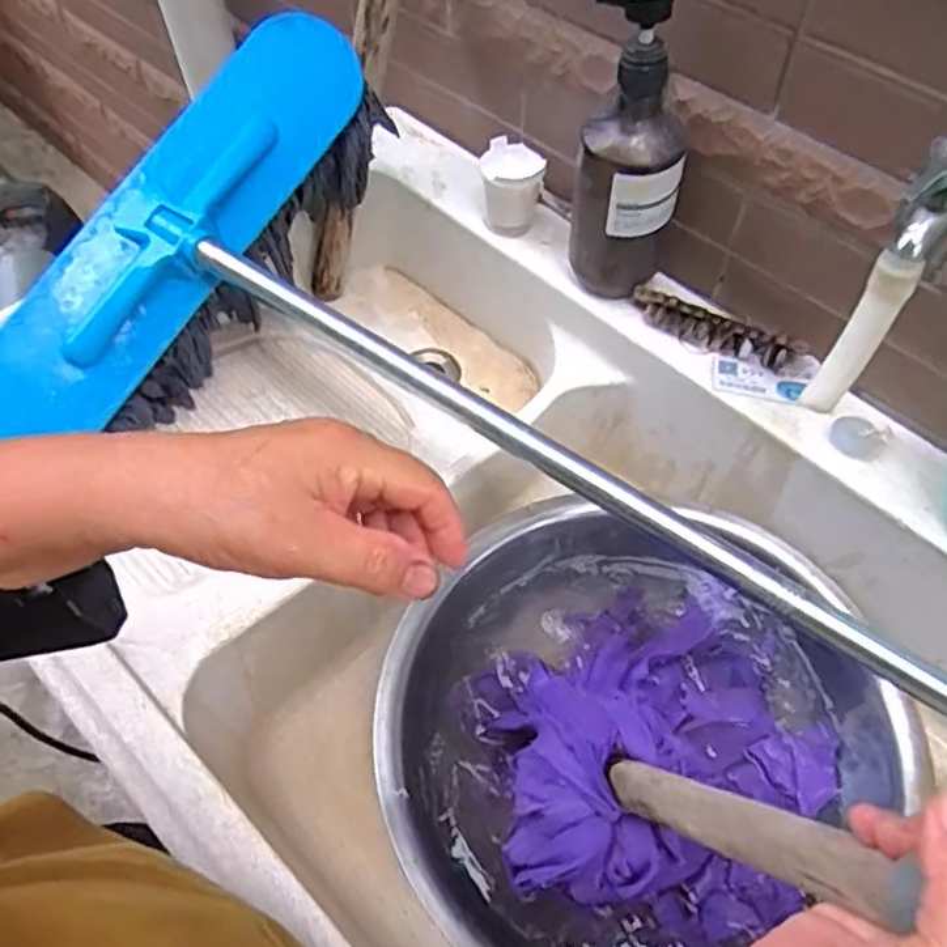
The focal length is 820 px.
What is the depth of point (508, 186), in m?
0.74
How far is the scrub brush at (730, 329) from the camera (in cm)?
70.2
